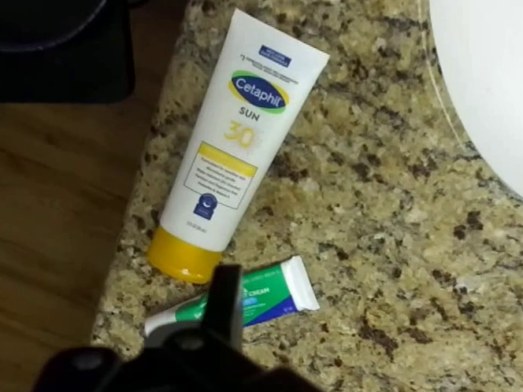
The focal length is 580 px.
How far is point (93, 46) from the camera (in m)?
0.48
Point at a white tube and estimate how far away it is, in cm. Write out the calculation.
Location: (239, 135)
Edges: (162, 273), (283, 32)
Apparent size = sqrt((283 - 162)**2 + (273 - 32)**2) = 270 px
Physical size ~ 16.5 cm
Distance = focal length * physical size / apparent size = 580 * 16.5 / 270 = 35.4 cm
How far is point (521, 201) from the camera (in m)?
0.35
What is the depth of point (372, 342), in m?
0.40
